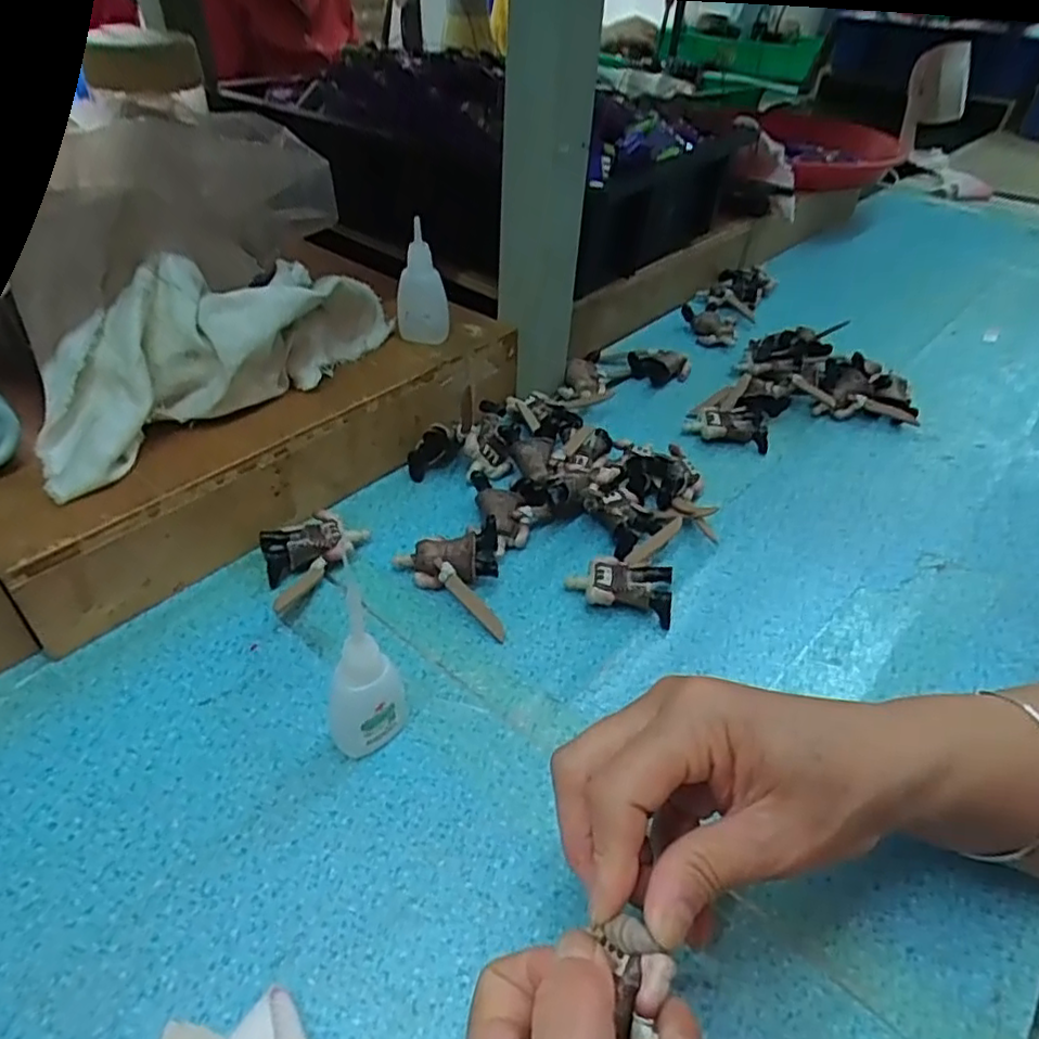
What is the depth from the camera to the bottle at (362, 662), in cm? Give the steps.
Edge pixels: (351, 581), (351, 759)
Real size across the view ≈ 7.4 cm
Size in the image = 759 - 581 = 178 px
Focal length ≈ 700 px
Depth = focal length · real size / size in the image = 700 · 7.4 / 178 = 29.1 cm
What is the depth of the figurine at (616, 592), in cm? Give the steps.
Edge pixels: (565, 583), (672, 599)
Real size across the view ≈ 6.1 cm
Size in the image = √((672 - 565)² + (599 - 583)²) = 108 px
Depth = focal length · real size / size in the image = 700 · 6.1 / 108 = 39.5 cm
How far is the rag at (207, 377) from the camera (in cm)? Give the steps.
Edge pixels: (36, 447), (372, 289)
Real size across the view ≈ 21.5 cm
Size in the image = √((372 - 36)² + (447 - 289)²) = 371 px
Depth = focal length · real size / size in the image = 700 · 21.5 / 371 = 40.6 cm
